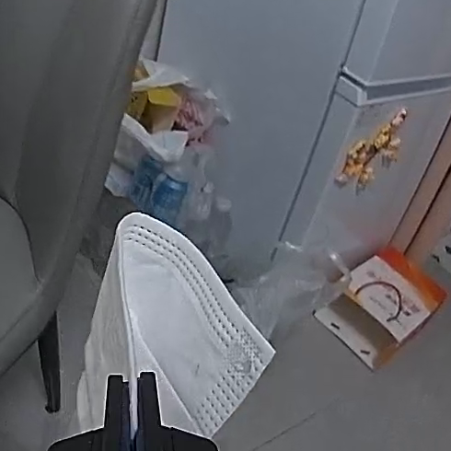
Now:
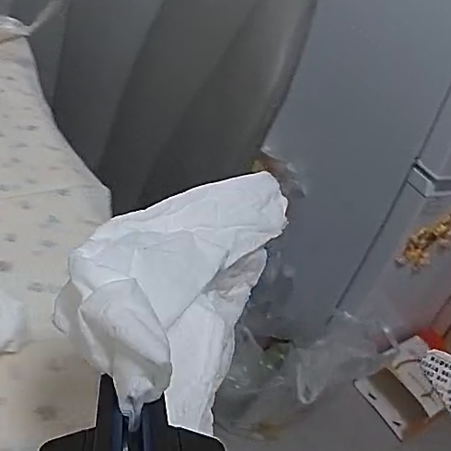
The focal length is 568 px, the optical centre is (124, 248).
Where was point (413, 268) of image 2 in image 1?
[357, 185]
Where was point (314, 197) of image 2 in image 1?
[238, 123]
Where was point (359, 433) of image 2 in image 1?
[325, 369]
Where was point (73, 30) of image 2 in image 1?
out of view
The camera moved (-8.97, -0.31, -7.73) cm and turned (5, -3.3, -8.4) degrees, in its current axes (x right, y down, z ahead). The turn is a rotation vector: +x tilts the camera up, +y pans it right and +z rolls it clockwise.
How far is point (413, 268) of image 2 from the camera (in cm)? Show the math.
Match in image 1: (357, 185)
Lens distortion: too large to triangulate
Estimated depth: about 106.1 cm
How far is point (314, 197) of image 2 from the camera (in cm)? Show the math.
Match in image 1: (238, 123)
Lens distortion: too large to triangulate
Estimated depth: about 116.8 cm
